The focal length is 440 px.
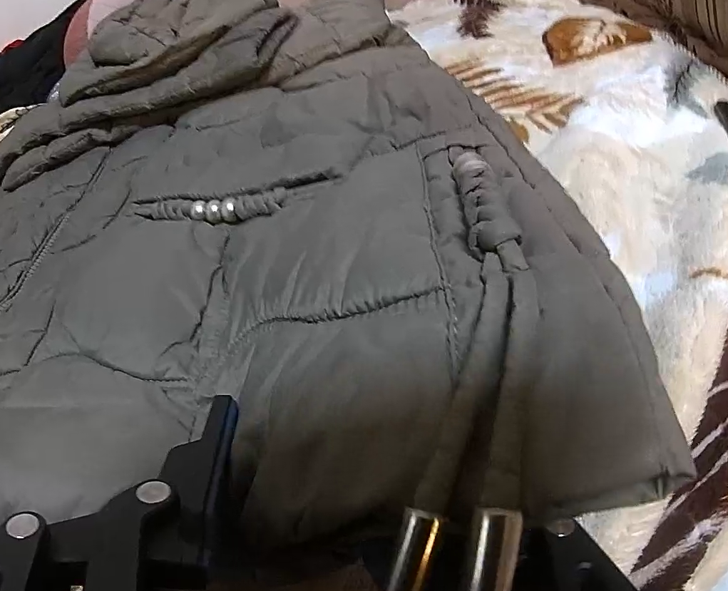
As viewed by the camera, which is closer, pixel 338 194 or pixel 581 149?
pixel 338 194

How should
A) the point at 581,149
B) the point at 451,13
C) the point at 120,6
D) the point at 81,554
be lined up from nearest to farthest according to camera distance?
the point at 81,554, the point at 581,149, the point at 451,13, the point at 120,6

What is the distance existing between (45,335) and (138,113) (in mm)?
239

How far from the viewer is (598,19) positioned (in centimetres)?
35.4

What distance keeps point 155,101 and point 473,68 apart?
0.260 metres

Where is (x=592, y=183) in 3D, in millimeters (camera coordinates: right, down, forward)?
(110, -51, 182)

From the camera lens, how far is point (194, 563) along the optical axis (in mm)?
61

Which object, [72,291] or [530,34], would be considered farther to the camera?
[530,34]

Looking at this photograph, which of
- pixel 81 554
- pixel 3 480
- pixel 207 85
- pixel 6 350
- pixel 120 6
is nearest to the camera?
pixel 81 554

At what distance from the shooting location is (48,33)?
2.098 ft

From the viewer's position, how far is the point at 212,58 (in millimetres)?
297

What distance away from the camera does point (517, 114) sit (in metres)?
0.256

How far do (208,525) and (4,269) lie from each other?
265mm

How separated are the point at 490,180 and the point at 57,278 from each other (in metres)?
0.214

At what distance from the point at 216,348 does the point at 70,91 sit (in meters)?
0.386

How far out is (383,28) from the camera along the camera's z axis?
319 mm

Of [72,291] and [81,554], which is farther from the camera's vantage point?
[72,291]

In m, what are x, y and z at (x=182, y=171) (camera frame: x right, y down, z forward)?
(-0.108, -0.076, 0.241)

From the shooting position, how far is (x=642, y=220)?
0.544 feet

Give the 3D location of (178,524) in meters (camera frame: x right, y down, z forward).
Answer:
(-0.033, 0.043, 0.068)

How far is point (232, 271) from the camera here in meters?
0.164

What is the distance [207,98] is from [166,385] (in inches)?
10.31

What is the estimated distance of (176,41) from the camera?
31.8 centimetres
